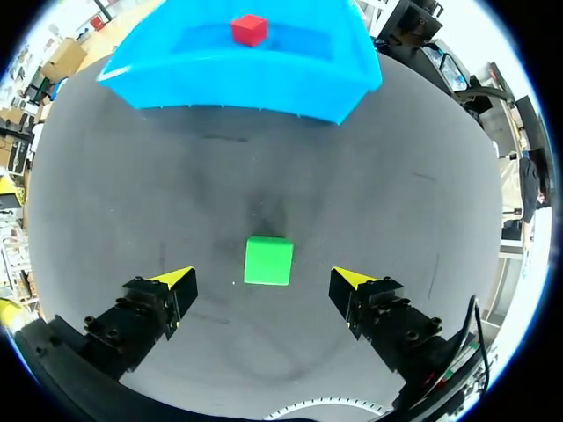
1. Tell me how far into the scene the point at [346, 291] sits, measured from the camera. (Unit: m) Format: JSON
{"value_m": 0.082}
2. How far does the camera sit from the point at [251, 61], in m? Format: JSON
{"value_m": 0.086}
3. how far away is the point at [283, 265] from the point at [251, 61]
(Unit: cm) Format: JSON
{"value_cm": 12.7}
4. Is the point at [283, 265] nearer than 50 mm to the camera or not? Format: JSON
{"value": false}
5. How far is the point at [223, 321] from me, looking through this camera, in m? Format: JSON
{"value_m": 0.136}
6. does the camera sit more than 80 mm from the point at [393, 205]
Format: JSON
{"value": true}
